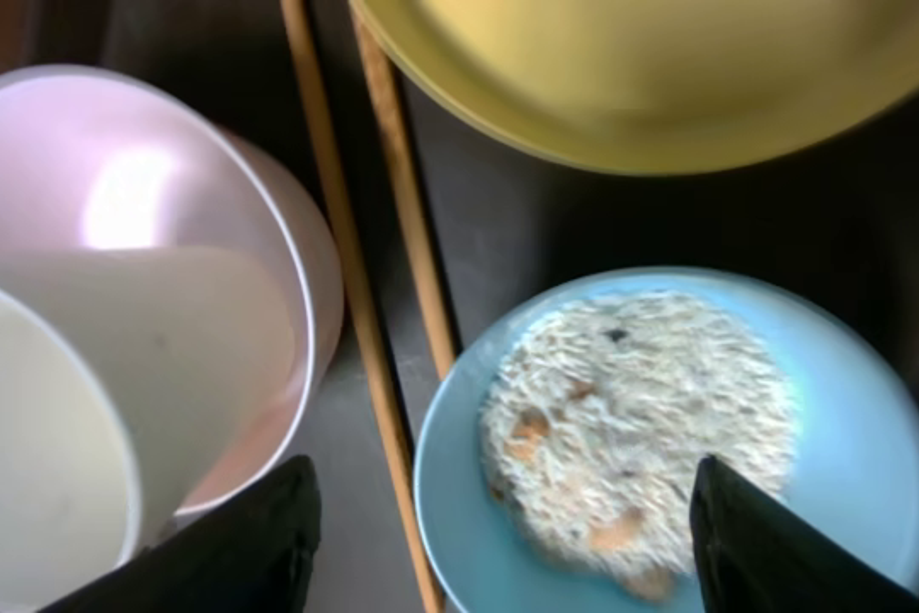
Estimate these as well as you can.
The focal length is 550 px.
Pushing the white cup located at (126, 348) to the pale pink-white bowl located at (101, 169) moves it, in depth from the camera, farther
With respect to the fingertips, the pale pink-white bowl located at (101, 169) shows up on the left side of the frame.
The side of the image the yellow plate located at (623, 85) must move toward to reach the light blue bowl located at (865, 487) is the right.
